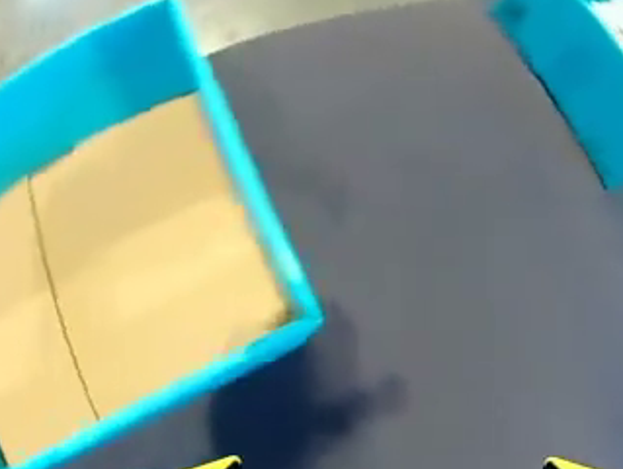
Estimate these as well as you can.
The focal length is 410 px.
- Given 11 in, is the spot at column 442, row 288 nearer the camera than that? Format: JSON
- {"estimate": false}
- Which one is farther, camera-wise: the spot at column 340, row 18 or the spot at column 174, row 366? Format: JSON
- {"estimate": "spot at column 340, row 18"}
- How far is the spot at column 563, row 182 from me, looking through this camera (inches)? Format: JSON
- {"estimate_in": 16.7}
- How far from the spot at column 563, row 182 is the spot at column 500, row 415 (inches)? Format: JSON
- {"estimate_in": 11.1}
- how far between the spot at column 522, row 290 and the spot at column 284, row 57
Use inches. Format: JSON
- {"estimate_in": 14.4}
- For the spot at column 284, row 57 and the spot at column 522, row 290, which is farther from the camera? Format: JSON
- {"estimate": "spot at column 284, row 57"}
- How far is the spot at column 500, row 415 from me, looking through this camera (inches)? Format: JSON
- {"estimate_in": 13.5}
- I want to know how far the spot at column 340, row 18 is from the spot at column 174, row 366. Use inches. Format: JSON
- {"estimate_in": 17.0}
